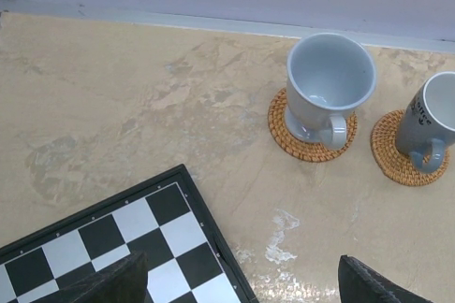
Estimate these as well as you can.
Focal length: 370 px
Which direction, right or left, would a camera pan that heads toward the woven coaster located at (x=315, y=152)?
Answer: Right
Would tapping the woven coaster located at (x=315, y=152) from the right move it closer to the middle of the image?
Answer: Yes
